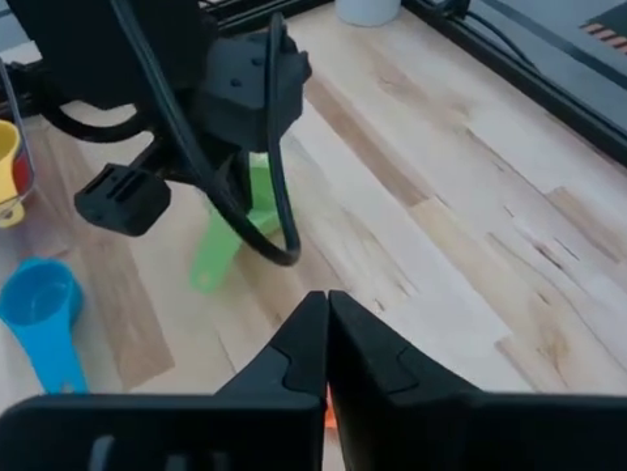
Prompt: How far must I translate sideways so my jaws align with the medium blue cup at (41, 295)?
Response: left 24.4 cm

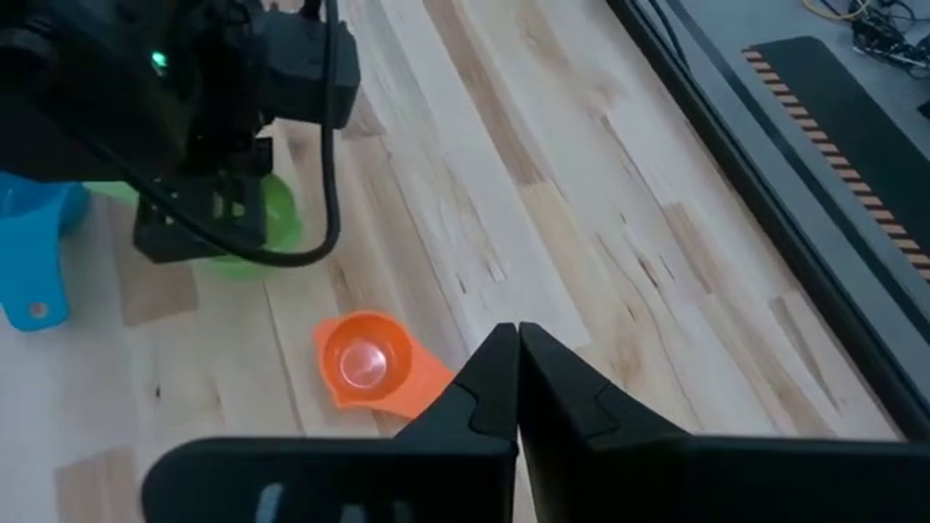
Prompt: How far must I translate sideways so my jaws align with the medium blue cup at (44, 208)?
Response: left 28.5 cm

